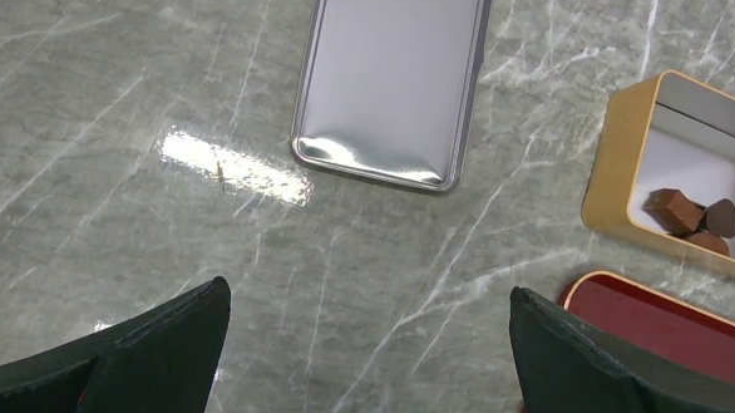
> Which thirds line would the red tray @ (705, 343) have to cross the centre of the frame to reach: left or right?
left
> In photo terms, if a rope tied to the red tray @ (705, 343) is pulled rightwards, does the red tray @ (705, 343) move toward the centre or away from the centre?
away from the centre
